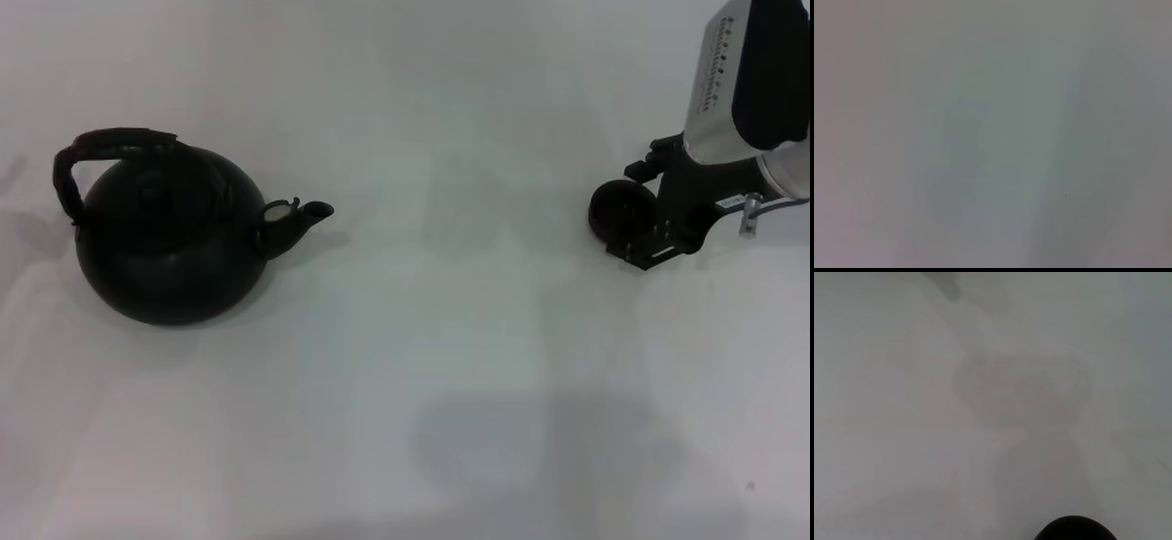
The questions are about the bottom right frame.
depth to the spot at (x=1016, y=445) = 22.3 centimeters.
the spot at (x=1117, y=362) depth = 27.4 centimeters.
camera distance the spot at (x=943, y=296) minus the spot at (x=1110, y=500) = 5.5 centimeters.
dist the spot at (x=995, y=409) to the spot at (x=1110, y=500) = 9.5 centimeters.
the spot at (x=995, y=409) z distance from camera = 23.3 centimeters.
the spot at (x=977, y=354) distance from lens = 25.3 centimeters.
